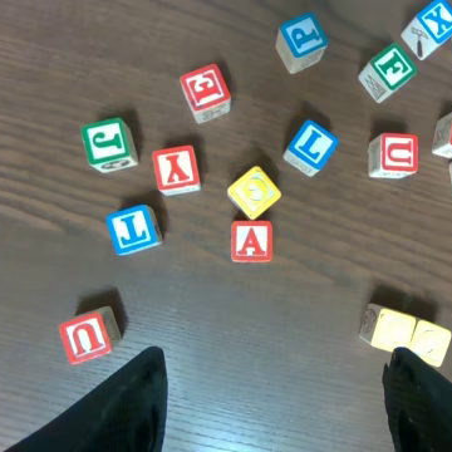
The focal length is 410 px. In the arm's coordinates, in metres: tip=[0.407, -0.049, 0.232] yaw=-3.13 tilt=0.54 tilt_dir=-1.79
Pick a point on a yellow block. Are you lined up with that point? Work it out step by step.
Yellow block: at (254, 193)
Going straight down, the gripper lands at: (230, 288)
Offset right in the image ≈ 0.015 m
Offset up in the image ≈ 0.073 m
Image right, in the arm's axes = (cos(yaw), sin(yaw)) = (cos(-3.13), sin(-3.13)) = (-1.000, -0.012)
Image up, in the arm's axes = (-sin(yaw), cos(yaw)) = (0.012, -1.000)
Move = offset right × image right + offset up × image up = 0.015 × (-1.000, -0.012) + 0.073 × (0.012, -1.000) = (-0.014, -0.073) m
Goal = tip + move = (0.407, -0.049) + (-0.014, -0.073) = (0.393, -0.122) m
Length of the move = √((-0.014)² + (-0.073)²) = 0.074 m
Lined up (within 0.02 m)? 0.074 ≥ 0.02, so no
